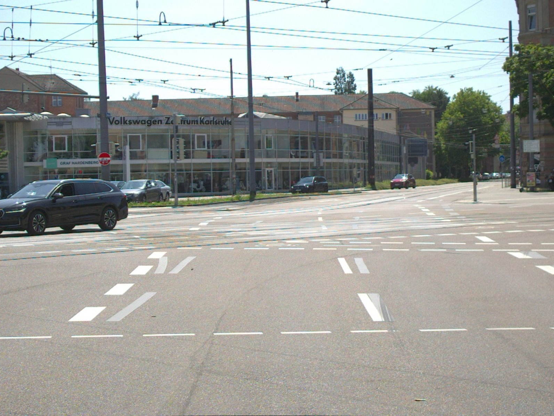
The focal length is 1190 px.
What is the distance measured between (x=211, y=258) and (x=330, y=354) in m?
11.2

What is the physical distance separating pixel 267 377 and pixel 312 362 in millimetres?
875

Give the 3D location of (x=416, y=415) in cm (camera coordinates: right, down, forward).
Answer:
(92, 136, 786)

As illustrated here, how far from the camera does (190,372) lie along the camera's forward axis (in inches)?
378

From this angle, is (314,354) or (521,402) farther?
(314,354)

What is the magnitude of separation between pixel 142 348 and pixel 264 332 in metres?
1.61

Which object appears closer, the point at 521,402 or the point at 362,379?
the point at 521,402

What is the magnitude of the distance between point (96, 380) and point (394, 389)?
2293 millimetres

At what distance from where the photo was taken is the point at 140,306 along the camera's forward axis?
14.5 meters

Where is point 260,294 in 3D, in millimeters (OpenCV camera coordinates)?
(-227, 1153, 16022)

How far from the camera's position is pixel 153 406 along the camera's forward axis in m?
8.10

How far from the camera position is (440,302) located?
1508cm

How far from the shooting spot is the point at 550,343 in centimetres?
1134

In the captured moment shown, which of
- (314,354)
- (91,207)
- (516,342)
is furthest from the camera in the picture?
(91,207)

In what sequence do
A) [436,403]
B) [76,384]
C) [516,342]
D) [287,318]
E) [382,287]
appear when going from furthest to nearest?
[382,287], [287,318], [516,342], [76,384], [436,403]

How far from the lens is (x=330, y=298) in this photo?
15469 mm

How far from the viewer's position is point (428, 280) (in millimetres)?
17972

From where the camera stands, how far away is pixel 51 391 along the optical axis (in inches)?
343

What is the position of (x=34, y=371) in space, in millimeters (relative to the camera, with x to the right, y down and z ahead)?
(-1985, 1326, 9673)

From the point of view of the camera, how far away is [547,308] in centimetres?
1450

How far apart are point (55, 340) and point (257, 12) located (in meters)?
66.9

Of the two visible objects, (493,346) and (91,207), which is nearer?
(493,346)

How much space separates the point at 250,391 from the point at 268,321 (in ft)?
14.0
